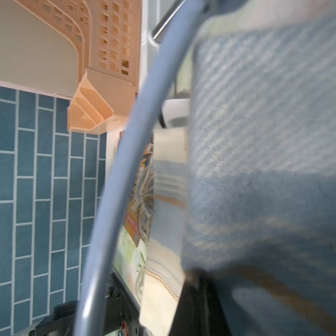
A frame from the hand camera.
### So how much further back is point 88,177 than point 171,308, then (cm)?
45.1

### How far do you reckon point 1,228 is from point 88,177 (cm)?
24.4

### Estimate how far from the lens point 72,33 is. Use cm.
49.3

